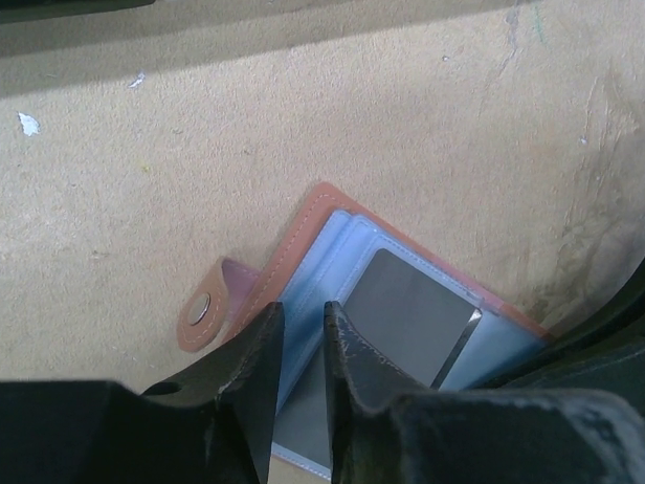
The difference in camera distance, the surface at [521, 109] minus the surface at [181, 270], is 2.9 centimetres.
In this image, the depth of the surface at [180, 177] is roughly 14.4 centimetres.
The surface at [2, 265] sits 13.2 centimetres from the camera.
Looking through the camera, the surface at [635, 246] is about 20.4 centimetres away.
From the lens, the surface at [449, 372] is about 17.5 centimetres away.
